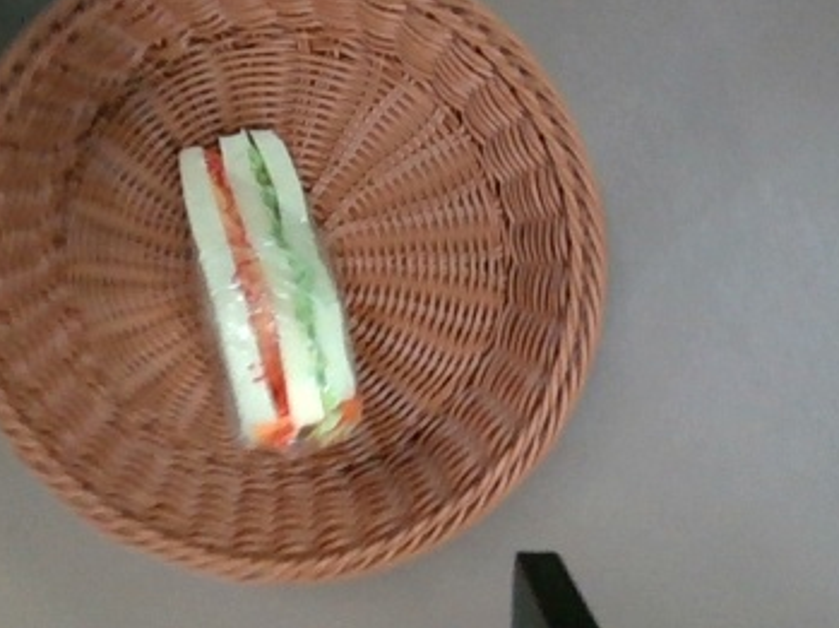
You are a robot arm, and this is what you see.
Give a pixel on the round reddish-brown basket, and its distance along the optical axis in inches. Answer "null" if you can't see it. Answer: 477,78, 15.8 inches
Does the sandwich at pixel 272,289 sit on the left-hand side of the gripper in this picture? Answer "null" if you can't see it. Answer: yep
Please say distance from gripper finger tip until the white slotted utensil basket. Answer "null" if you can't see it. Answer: null
